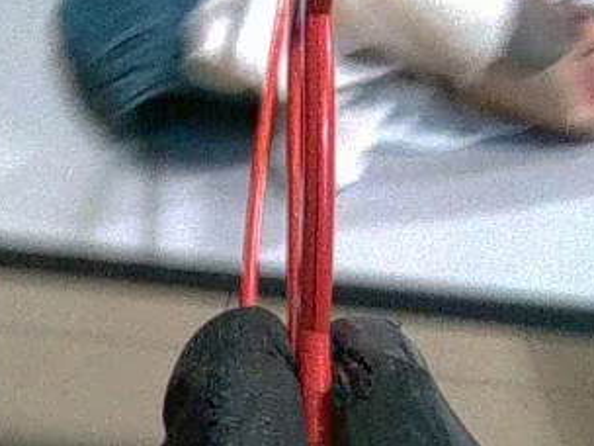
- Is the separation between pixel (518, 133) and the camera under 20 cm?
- no
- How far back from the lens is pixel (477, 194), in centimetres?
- Maybe 35 cm.
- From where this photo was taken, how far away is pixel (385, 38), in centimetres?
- Maybe 33 cm.
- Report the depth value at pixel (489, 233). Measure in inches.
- It's 13 in away.
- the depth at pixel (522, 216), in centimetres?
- Pixel (522, 216) sits about 34 cm away.
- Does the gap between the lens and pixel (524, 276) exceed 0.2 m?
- yes
